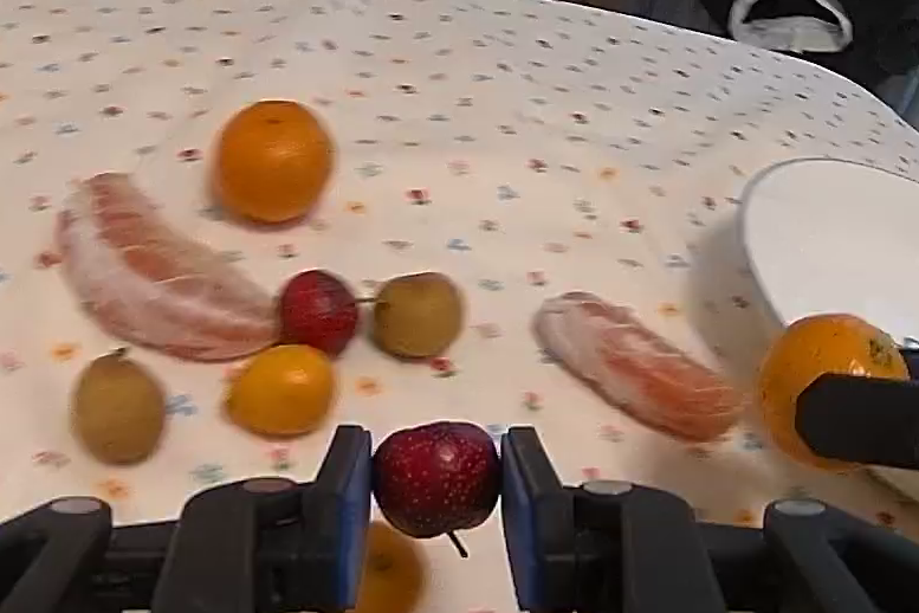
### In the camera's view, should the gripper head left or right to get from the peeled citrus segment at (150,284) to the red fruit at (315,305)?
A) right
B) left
A) right

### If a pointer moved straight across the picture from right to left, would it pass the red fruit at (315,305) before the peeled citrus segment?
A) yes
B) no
A) yes

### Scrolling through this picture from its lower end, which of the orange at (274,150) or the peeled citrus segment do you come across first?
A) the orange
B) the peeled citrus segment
B) the peeled citrus segment

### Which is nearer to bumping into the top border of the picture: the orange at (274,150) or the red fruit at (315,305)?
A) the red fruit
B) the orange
B) the orange

